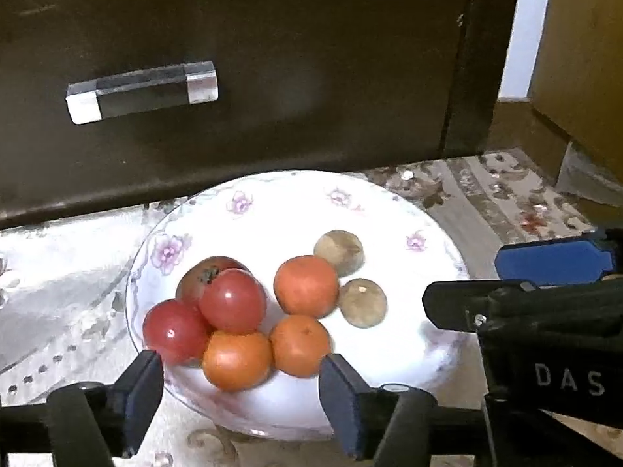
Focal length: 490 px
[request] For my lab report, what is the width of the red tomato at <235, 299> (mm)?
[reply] approximately 28 millimetres
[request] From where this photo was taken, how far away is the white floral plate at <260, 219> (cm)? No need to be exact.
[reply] approximately 31 centimetres
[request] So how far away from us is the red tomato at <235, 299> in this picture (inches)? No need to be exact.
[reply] approximately 8 inches
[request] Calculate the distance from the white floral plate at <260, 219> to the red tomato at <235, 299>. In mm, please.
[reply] approximately 107 millimetres
